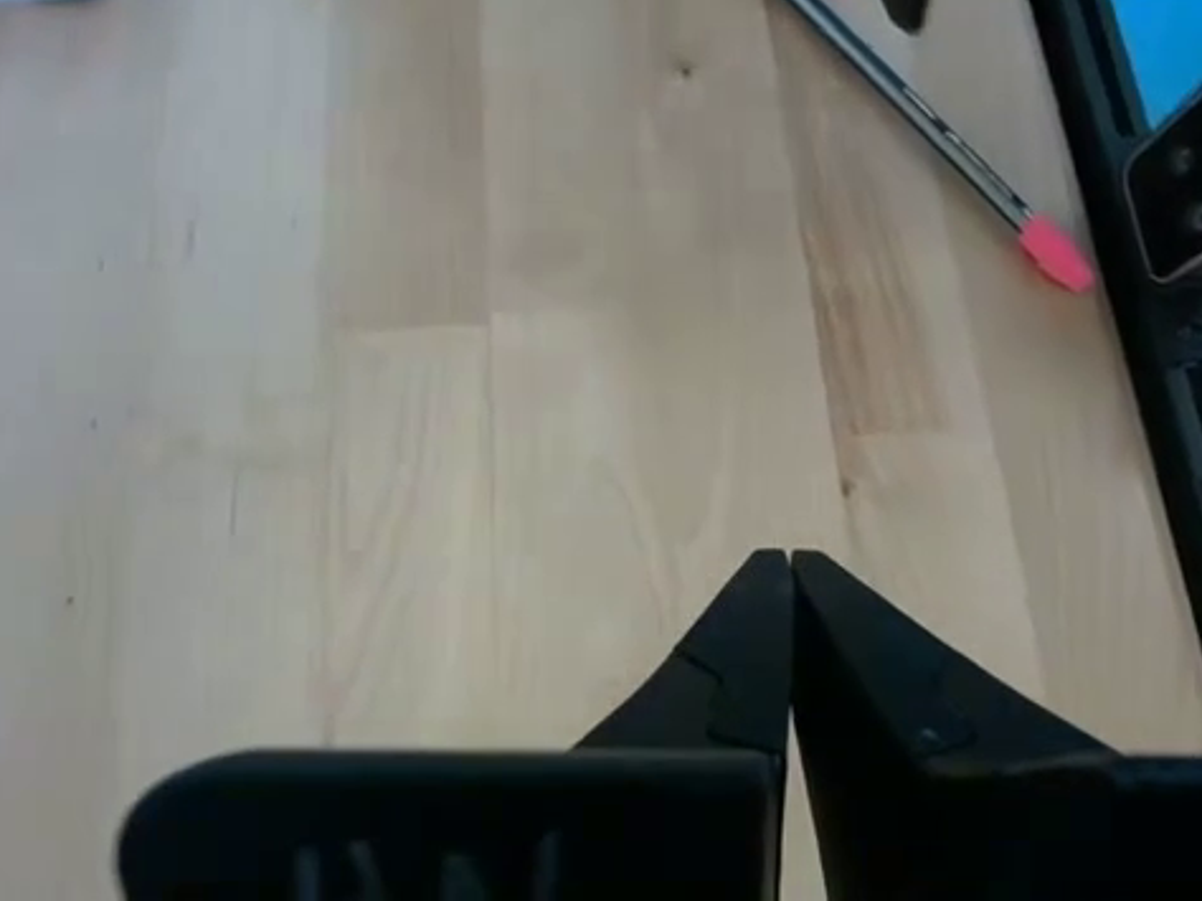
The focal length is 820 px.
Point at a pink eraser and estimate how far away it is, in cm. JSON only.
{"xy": [1046, 242], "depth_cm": 25.6}
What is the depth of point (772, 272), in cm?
24.7
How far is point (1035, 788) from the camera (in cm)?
4.2
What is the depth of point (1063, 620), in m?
0.224
